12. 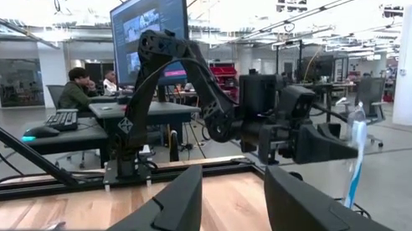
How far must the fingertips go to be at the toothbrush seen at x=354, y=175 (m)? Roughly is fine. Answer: 0.31
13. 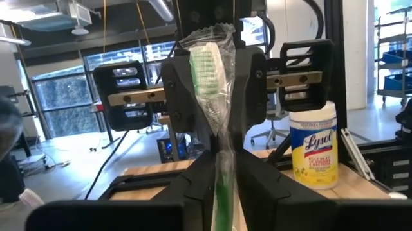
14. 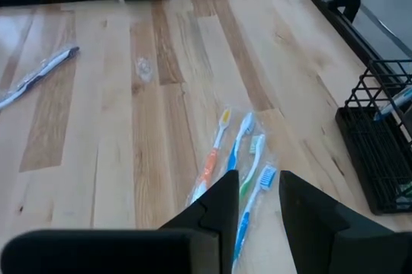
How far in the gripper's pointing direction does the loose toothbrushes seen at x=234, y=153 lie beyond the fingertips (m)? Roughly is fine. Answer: 0.20
